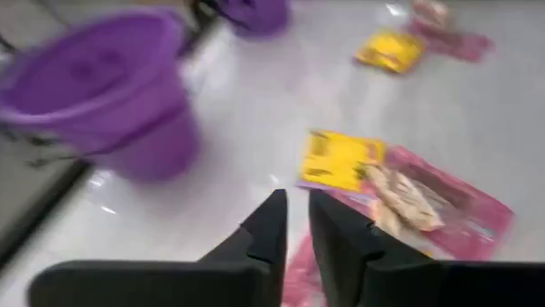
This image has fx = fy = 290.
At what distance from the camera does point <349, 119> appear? 0.333 metres.
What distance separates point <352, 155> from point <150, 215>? 0.219 metres.
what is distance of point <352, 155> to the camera 0.291 metres.
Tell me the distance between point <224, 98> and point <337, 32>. 0.211 metres.
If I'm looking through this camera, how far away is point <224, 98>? 0.398 metres.
